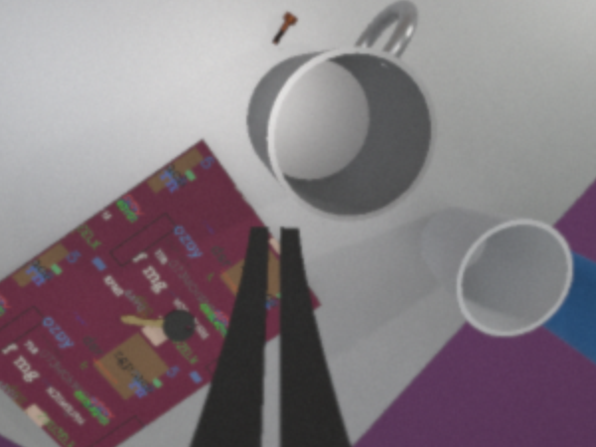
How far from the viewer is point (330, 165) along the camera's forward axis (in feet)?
1.223

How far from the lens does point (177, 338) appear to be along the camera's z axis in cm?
37.4

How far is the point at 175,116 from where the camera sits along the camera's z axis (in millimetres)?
348

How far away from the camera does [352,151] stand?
1.224ft

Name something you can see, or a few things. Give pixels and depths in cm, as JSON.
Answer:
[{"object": "book", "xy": [112, 275], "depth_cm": 35.7}, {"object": "key", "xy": [169, 324], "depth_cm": 37.0}, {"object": "mug", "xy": [346, 124], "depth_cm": 36.7}, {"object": "cup", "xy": [499, 269], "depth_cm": 39.3}, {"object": "bolt", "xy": [285, 26], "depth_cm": 34.0}]

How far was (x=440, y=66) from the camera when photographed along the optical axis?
1.224ft

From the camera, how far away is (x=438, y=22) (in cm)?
36.5

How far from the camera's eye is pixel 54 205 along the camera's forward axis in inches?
13.72

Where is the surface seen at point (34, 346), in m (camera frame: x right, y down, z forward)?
(-0.177, 0.083, 0.360)

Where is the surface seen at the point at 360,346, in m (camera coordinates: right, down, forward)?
(0.047, 0.093, 0.419)

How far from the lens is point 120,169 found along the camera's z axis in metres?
0.351
